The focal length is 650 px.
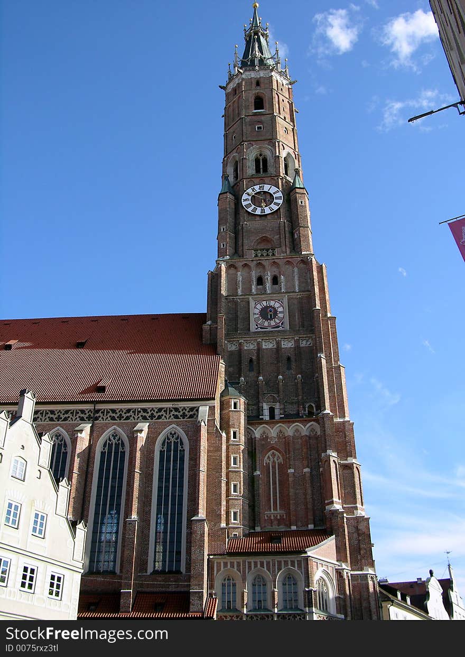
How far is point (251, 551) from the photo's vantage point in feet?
111

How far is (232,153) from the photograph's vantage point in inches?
2207

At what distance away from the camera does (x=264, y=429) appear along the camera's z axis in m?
40.6

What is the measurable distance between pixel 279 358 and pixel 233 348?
3.29 m

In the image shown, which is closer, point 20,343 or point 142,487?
point 142,487

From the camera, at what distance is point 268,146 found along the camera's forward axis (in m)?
55.0

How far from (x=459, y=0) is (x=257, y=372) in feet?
90.5

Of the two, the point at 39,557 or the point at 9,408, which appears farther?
the point at 9,408

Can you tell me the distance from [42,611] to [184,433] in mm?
12863

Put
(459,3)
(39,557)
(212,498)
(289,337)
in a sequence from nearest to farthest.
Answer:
(459,3)
(39,557)
(212,498)
(289,337)

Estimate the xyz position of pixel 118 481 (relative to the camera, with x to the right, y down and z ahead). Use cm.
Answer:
(-656, 883, 3741)

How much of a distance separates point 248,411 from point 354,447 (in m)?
7.24

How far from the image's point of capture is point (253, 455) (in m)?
39.9

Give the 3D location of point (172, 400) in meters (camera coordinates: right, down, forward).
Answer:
(-3.62, 4.38, 39.22)

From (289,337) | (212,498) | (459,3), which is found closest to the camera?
(459,3)

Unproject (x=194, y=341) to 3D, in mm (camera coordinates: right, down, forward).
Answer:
(-2638, 886, 45312)

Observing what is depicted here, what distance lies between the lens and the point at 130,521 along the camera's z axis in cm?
3484

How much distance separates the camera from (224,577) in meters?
33.8

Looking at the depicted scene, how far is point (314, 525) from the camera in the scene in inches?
1469

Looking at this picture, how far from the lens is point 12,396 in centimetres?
4041

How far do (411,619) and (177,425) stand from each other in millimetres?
25960

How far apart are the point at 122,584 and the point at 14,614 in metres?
7.55
